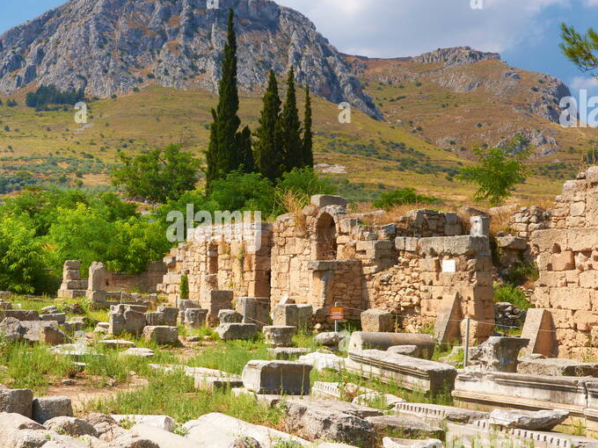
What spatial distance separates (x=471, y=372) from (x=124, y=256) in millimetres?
22286

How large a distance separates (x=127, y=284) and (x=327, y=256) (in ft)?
44.1

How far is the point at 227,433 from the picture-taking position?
7.31 metres

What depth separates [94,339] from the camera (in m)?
15.0

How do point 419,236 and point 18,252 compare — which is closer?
point 419,236

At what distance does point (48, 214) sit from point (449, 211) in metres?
25.4

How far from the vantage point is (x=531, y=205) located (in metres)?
17.2

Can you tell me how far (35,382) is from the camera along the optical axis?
34.0 ft

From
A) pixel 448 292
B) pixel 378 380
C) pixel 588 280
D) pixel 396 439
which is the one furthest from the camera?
pixel 448 292

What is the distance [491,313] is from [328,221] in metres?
5.88

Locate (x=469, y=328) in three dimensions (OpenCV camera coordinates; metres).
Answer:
(3.03, 1.91, 12.83)

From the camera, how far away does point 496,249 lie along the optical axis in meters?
16.8

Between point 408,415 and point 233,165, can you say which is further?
point 233,165

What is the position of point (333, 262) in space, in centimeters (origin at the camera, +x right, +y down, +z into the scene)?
(85, 99, 1781)

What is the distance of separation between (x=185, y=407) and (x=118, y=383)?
8.76 feet

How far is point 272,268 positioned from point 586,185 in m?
10.5

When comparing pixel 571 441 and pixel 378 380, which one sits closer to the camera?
pixel 571 441

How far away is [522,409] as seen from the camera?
8.66 m

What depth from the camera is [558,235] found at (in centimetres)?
1334

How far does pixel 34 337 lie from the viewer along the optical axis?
14.4 meters

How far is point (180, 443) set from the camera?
23.5ft

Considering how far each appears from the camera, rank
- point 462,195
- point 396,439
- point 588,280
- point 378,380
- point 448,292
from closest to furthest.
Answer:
point 396,439, point 378,380, point 588,280, point 448,292, point 462,195

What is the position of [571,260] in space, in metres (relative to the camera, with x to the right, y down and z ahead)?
(4.85, 0.68, 13.13)
